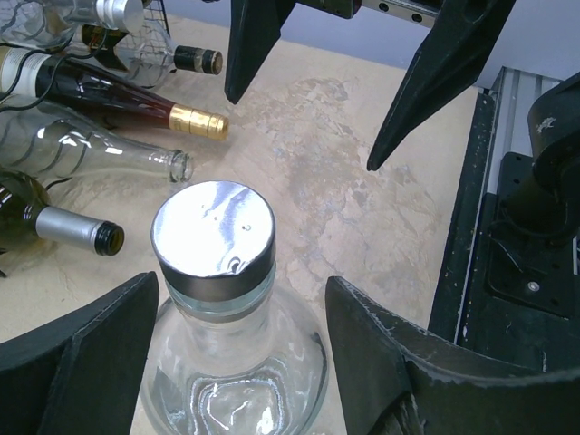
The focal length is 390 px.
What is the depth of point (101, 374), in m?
0.094
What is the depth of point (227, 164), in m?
0.455
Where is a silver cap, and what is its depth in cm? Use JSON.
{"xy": [214, 221], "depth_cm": 10.4}
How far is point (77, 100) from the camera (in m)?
0.442
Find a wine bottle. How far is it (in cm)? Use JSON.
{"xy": [88, 90], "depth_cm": 44.2}
